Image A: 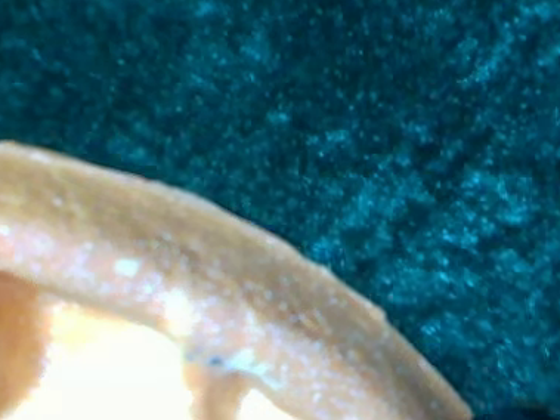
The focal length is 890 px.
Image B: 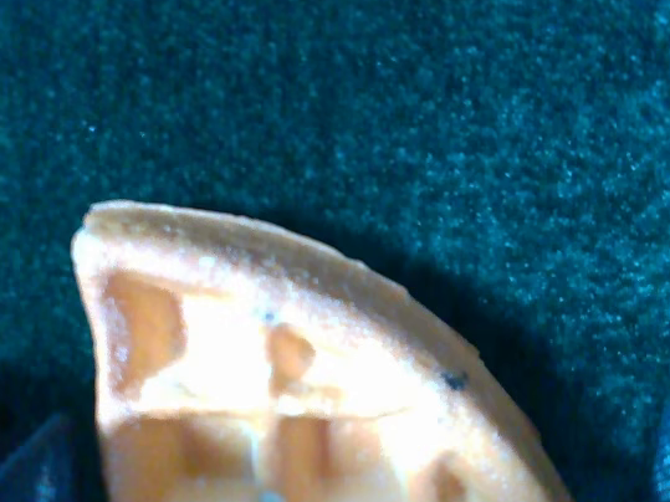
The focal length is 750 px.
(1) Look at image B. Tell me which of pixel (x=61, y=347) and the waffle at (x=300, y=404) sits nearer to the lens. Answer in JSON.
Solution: {"estimate": "waffle at (x=300, y=404)"}
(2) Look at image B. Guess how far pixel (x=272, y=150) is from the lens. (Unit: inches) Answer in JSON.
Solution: {"estimate_in": 5.4}
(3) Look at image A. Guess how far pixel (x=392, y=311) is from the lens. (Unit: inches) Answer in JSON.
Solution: {"estimate_in": 6.5}
